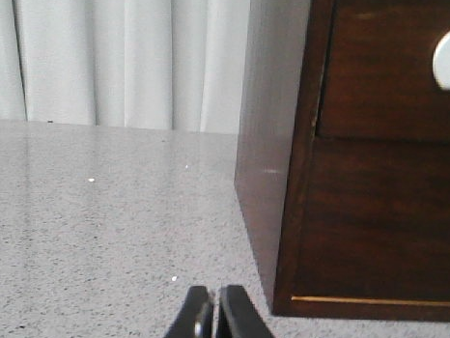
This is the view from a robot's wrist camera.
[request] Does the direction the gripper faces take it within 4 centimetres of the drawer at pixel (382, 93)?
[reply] no
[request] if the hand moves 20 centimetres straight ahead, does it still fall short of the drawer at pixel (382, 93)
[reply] no
